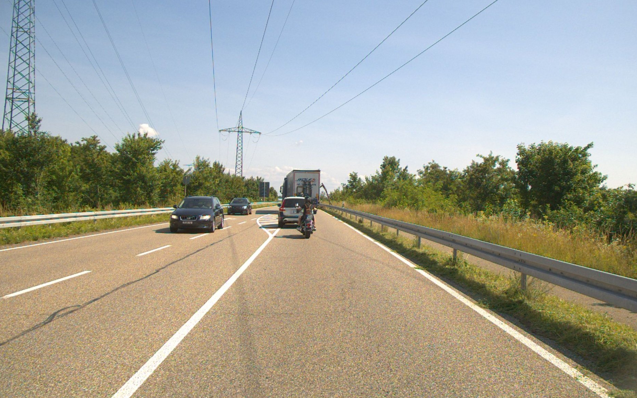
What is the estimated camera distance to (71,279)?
991cm

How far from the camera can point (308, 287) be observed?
9.35 meters

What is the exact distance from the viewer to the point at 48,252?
1462cm

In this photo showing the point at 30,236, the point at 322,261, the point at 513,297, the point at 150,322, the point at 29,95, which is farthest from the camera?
the point at 29,95

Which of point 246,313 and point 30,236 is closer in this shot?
point 246,313

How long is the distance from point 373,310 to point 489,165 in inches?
1616

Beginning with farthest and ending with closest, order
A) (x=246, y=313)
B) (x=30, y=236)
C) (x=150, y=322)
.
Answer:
(x=30, y=236) > (x=246, y=313) > (x=150, y=322)

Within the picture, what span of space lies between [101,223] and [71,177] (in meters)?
17.2

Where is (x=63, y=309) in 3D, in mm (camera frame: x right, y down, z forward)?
(-3421, 1407, 7492)

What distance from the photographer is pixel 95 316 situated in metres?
6.94

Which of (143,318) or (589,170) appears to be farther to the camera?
(589,170)

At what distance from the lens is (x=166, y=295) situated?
8.44 metres

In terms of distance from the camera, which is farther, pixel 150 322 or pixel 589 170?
pixel 589 170

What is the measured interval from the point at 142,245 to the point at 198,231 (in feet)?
22.9

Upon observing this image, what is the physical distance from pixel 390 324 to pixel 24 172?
29.3 meters

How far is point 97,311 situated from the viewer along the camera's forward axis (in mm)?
7270

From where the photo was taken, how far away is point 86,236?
20183 millimetres

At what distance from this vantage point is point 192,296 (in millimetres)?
8433

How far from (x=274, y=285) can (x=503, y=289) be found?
3801 mm

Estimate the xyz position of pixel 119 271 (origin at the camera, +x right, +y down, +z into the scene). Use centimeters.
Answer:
(-398, 138, 1120)

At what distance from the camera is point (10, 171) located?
3021 centimetres

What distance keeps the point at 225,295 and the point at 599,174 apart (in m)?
32.7

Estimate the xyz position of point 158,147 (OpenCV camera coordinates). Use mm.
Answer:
(-12733, -3857, 44218)
